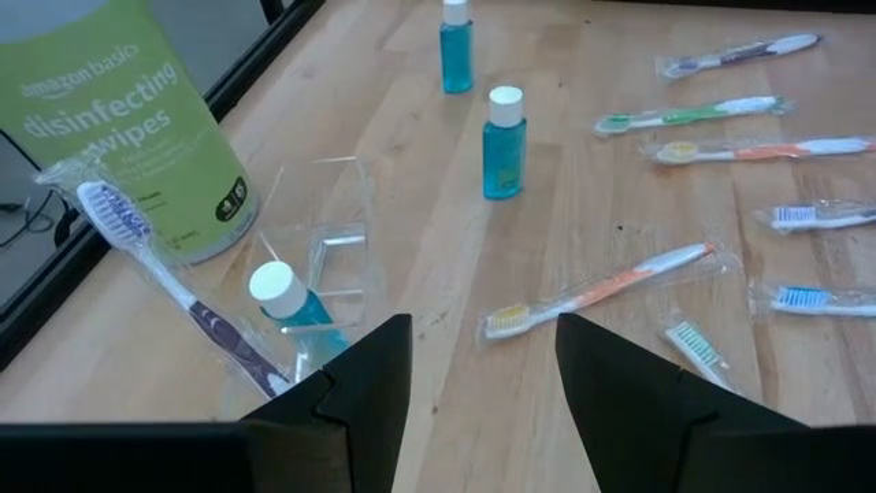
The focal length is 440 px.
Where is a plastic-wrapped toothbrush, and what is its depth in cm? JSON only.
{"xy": [616, 123], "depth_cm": 41.0}
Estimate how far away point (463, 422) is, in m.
0.264
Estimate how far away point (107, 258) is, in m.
0.361
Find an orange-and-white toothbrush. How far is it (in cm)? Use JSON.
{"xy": [676, 152], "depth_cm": 38.0}
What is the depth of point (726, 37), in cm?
48.5
